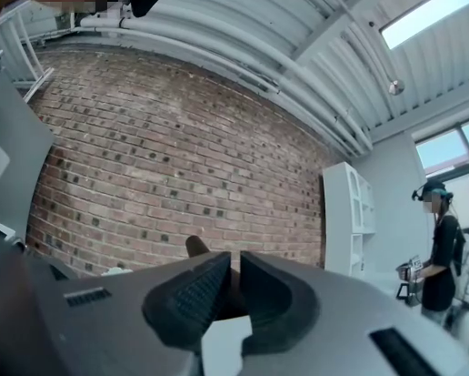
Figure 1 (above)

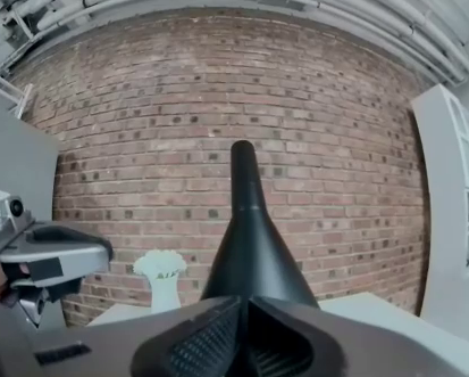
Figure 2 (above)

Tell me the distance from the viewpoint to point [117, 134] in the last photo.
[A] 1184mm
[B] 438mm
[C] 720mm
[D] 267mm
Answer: C
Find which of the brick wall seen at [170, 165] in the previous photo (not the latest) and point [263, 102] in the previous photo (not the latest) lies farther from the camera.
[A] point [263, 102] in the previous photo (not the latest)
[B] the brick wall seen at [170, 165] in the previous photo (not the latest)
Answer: A
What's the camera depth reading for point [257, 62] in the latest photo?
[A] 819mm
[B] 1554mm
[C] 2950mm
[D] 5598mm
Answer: A
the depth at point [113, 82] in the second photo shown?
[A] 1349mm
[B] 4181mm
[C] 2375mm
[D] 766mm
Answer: D
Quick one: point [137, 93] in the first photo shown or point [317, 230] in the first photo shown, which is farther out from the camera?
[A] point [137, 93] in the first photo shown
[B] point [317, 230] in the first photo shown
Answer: B
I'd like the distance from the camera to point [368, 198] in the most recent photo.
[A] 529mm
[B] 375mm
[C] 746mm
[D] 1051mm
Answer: C
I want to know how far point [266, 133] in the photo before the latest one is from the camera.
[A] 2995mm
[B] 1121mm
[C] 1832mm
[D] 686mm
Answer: B
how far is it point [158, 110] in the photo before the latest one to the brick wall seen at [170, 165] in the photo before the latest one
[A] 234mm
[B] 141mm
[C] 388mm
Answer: C
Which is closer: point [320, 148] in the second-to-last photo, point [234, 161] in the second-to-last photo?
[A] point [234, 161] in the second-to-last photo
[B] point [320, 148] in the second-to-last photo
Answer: A
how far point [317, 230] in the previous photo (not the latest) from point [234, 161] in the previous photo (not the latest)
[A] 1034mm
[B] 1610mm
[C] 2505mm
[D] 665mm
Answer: A
